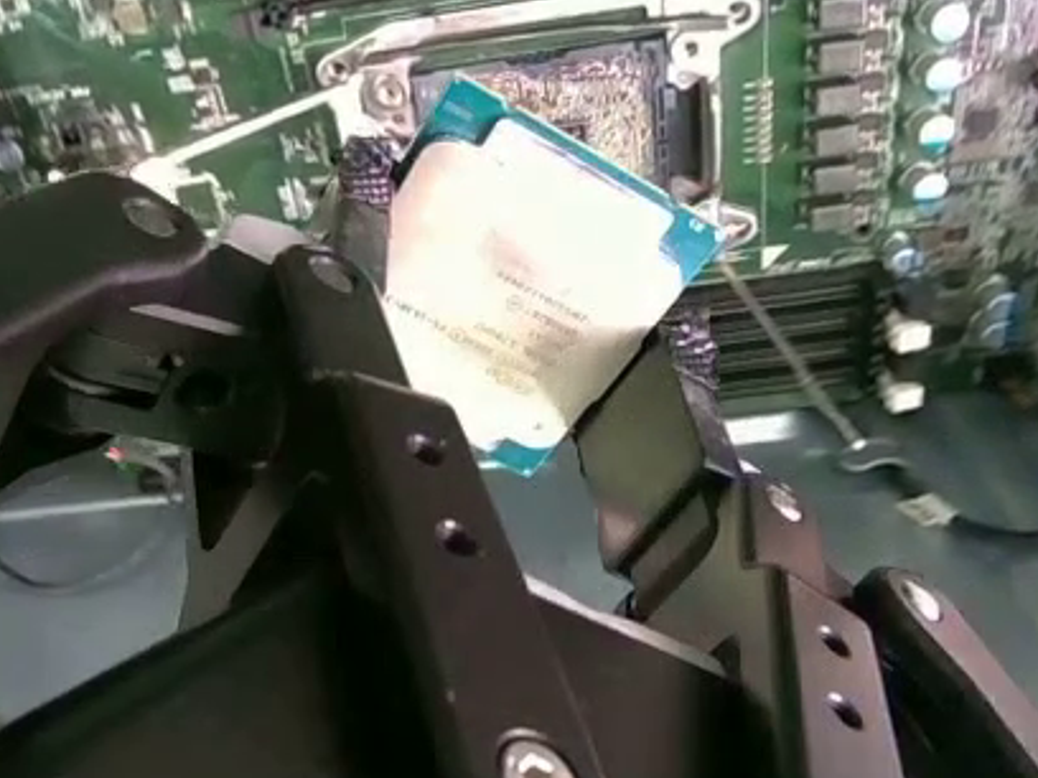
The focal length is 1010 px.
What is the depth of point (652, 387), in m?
0.145
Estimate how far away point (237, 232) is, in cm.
12.0
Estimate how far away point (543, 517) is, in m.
0.280
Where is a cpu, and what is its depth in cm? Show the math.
Location: (525, 280)
Opposite edges: (389, 209), (631, 360)
Apparent size = sqrt((631 - 389)**2 + (360 - 209)**2) = 285 px
True size ~ 4.3 cm
Depth = focal length * true size / apparent size = 1010 * 4.3 / 285 = 15.2 cm
